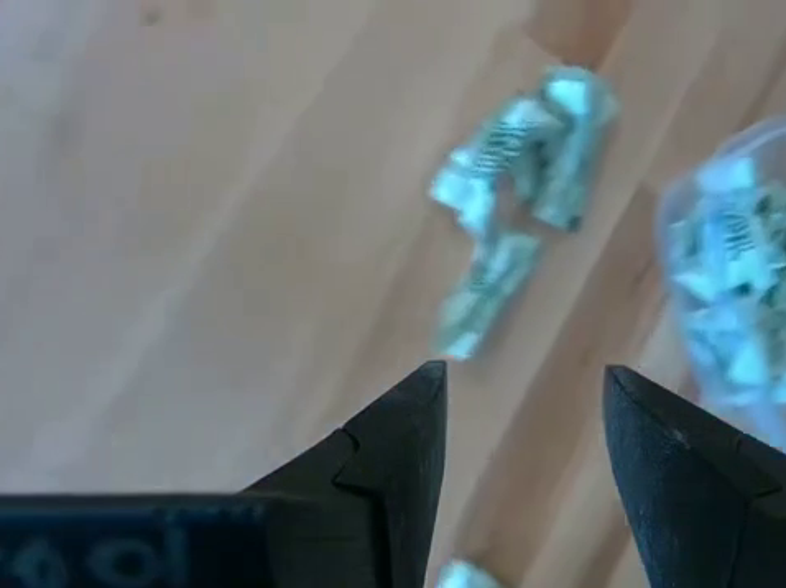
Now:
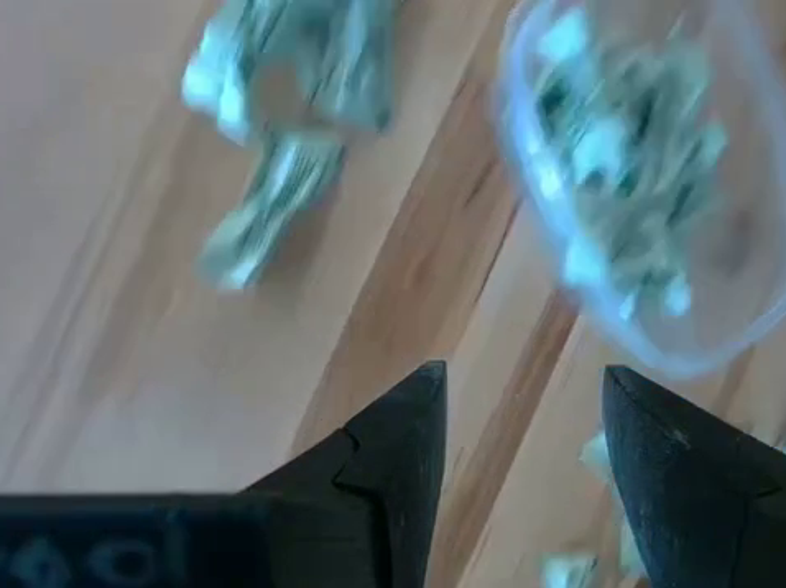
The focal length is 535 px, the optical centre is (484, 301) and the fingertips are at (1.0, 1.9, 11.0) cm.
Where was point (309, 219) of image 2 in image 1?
[512, 303]
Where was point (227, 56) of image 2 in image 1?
[478, 169]
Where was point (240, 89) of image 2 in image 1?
[485, 200]
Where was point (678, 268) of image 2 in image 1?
out of view
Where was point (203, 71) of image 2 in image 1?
[452, 178]
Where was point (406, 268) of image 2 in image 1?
[575, 353]
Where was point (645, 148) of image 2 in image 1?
out of view
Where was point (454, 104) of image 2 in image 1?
[627, 211]
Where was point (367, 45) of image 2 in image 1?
[577, 170]
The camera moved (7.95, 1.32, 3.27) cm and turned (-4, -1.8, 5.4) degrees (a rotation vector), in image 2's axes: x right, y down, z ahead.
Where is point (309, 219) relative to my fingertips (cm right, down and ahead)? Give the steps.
In image 1: (512, 303)
Lens distortion: small
Corrected for the turn = (512, 303) rotated by (4, 1.8, -5.4) degrees = (527, 262)
Parallax in x = 527 − 309 = 218 px
Pixels from centre = 527 − 484 = 43 px
Depth = (focal length × move right − pixels from centre × move ahead) / parallax = (535 × 7.95 − 43 × 3.27) / 218 = (4253.25 − 140.61) / 218 = 4112.64 / 218 = 18.9 cm
Right of the camera = (x − centre x) × depth / focal length = (309 − 484) × 18.9 / 535 = -6.2 cm
Down from the camera = (y − centre y) × depth / focal length = (219 − 301) × 18.9 / 535 = -2.9 cm
Offset = (right, down, depth) − fingertips = (-6.2, -2.9, 18.9) − (1.0, 1.9, 11.0) = (-7.2, -4.8, 7.9) cm
Between the fingers? no
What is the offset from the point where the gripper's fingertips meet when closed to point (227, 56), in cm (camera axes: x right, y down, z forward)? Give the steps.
In image 1: (478, 169)
Lens distortion: small
Corrected for the turn = (478, 169) rotated by (4, 1.8, -5.4) degrees = (480, 129)
Parallax in x = 480 − 227 = 253 px
Pixels from centre = 480 − 484 = -4 px
Depth = (focal length × move right − pixels from centre × move ahead) / parallax = (535 × 7.95 − (-4) × 3.27) / 253 = (4253.25 − (-13.08)) / 253 = 4266.33 / 253 = 16.9 cm
Right of the camera ≈ -8.2 cm
Down from the camera ≈ -7.8 cm
Offset = (right, down, depth) − fingertips = (-8.2, -7.8, 16.9) − (1.0, 1.9, 11.0) = (-9.2, -9.7, 5.9) cm
Between the fingers? no
